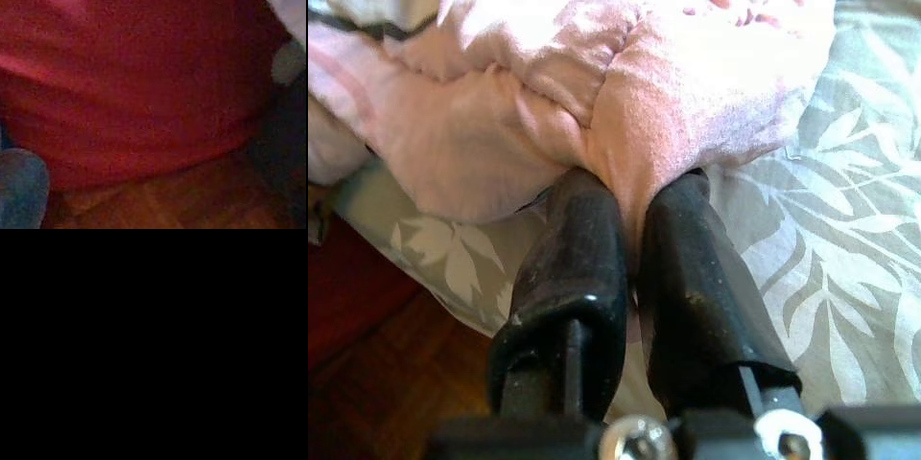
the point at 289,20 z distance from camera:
35.4 centimetres
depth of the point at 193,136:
56.9 centimetres
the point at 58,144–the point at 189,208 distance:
22.6 centimetres
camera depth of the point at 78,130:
46.9 centimetres
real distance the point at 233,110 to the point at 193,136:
6.5 centimetres
